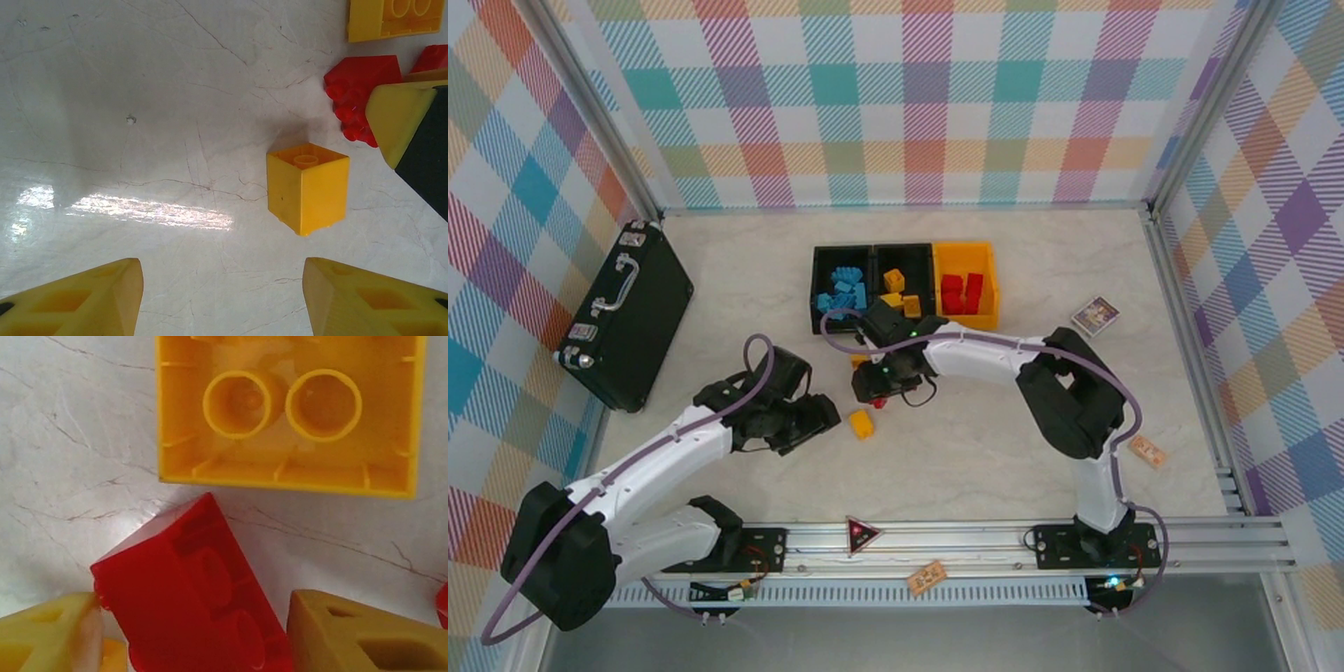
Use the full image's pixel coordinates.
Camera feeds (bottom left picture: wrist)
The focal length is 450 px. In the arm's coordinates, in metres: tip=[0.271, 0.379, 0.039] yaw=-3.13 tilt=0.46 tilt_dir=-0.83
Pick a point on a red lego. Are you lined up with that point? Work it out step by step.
Red lego: pixel (197, 611)
Going straight down, the gripper lands at: (193, 616)
Offset right in the picture ≈ 0.003 m
Offset up in the picture ≈ 0.004 m
Picture right, in the arm's axes = (cos(yaw), sin(yaw)) = (cos(-3.13), sin(-3.13)) = (-1.000, -0.012)
Picture up, in the arm's axes = (-sin(yaw), cos(yaw)) = (0.012, -1.000)
Move = offset right × picture right + offset up × picture up = 0.003 × (-1.000, -0.012) + 0.004 × (0.012, -1.000) = (-0.003, -0.004) m
New position = tip + move = (0.271, 0.379) + (-0.003, -0.004) = (0.268, 0.375) m
Distance to move = √((-0.003)² + (-0.004)²) = 0.005 m
Lined up (within 0.02 m)? 0.005 < 0.02, so yes
